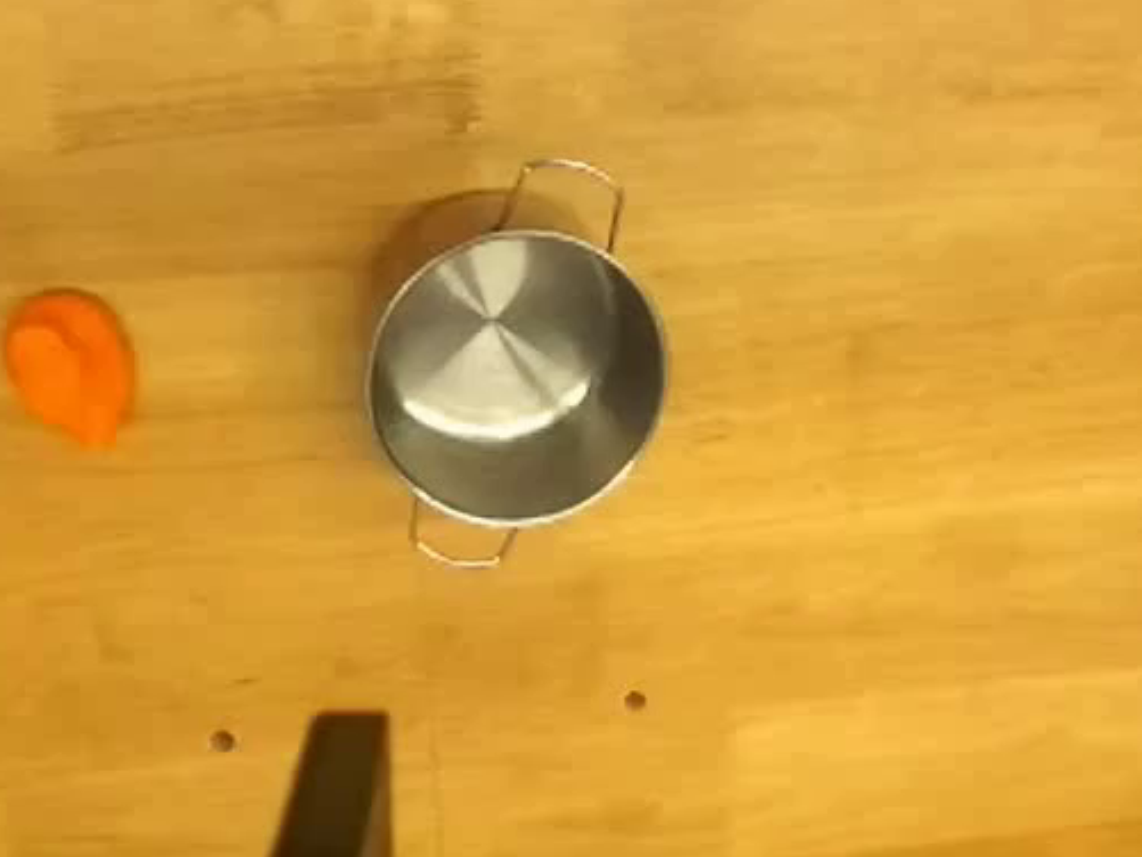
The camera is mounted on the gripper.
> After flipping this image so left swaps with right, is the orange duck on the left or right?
Right.
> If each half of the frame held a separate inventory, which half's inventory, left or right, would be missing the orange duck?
Right.
